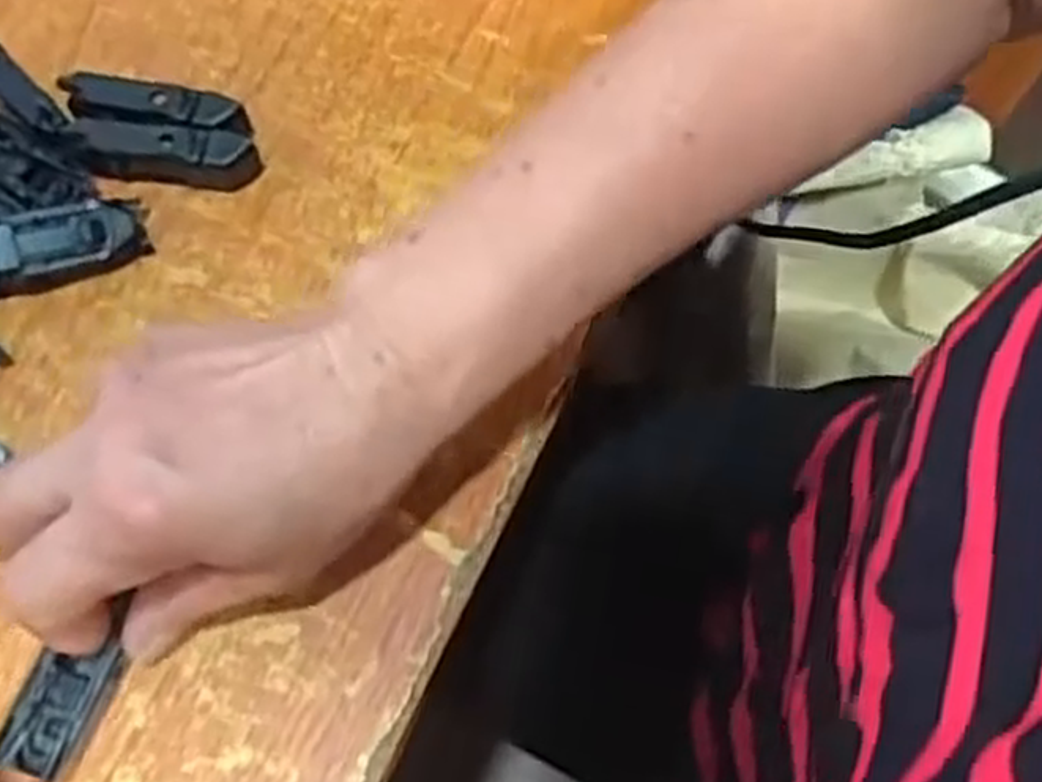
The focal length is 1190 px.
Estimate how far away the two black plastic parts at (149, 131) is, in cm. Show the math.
Edge pixels: (69, 126), (260, 154)
Real size ≈ 7.0 cm
Apparent size = √((260 - 69)² + (154 - 126)²) = 193 px
Depth = focal length × real size / apparent size = 1190 × 7.0 / 193 = 43.2 cm
